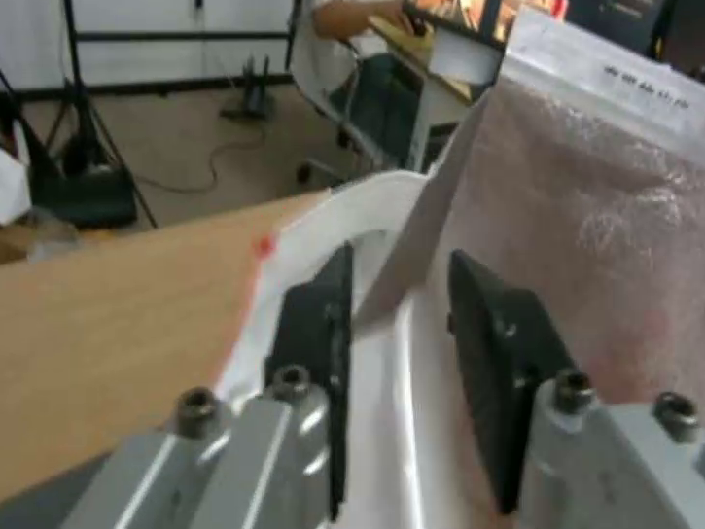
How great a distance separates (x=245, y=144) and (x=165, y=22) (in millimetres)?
666

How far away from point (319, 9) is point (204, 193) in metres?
0.88

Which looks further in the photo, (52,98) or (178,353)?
(52,98)

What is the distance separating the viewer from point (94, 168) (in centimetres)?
199.3

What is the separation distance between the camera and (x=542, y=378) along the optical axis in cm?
8.9

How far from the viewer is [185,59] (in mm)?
2714

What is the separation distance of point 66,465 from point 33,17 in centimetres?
247.4

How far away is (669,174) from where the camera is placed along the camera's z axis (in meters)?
0.25

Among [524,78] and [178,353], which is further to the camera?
[178,353]

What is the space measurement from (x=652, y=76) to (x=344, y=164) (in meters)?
2.41

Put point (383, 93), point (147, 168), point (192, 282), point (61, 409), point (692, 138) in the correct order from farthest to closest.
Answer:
point (147, 168) → point (383, 93) → point (192, 282) → point (61, 409) → point (692, 138)

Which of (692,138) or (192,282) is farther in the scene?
(192,282)

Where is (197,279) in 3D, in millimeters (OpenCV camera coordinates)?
(-192, 15, 588)

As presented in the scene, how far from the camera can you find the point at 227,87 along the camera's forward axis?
2923mm

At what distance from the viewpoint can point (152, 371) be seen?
48.2cm

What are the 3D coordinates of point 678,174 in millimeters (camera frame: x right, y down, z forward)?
(178, -37, 252)

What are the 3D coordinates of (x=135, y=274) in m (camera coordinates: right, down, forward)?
(-0.262, 0.010, 0.571)

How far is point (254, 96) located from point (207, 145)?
509 millimetres

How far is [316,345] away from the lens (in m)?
0.10

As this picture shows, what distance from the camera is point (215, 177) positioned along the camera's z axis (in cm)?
230.0

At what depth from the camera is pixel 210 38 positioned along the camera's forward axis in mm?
2659

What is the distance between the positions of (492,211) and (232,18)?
111.67 inches

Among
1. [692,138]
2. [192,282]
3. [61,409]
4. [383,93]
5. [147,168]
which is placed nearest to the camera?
[692,138]
